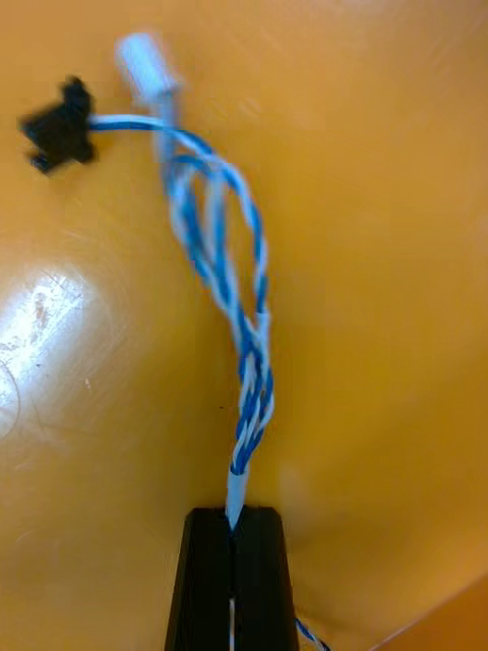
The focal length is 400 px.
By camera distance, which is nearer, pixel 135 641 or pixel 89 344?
pixel 89 344

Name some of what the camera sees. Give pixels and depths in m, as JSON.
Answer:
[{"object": "black plug", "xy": [58, 129], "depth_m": 0.065}, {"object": "white plug", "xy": [141, 56], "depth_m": 0.064}]

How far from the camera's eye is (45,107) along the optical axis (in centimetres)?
6.6

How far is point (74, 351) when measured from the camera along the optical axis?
0.084 m

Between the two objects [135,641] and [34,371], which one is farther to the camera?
[135,641]

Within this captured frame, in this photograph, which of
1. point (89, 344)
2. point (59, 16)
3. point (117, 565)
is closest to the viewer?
point (59, 16)

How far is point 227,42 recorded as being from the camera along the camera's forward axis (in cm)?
6.3

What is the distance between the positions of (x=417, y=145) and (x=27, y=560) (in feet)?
0.433

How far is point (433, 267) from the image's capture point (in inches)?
3.04

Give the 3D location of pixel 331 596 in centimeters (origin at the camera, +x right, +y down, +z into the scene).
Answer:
(2.6, 7.3, 10.7)

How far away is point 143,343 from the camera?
0.083 metres

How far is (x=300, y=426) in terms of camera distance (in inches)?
3.52

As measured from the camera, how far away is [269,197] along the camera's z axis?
2.89 inches

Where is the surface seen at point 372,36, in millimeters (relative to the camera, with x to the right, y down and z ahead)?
(22, -46, 63)

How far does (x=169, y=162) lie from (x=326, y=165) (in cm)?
2.8

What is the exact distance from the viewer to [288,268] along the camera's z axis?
78 millimetres

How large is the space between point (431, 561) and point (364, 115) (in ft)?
0.349

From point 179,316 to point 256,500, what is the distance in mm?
50
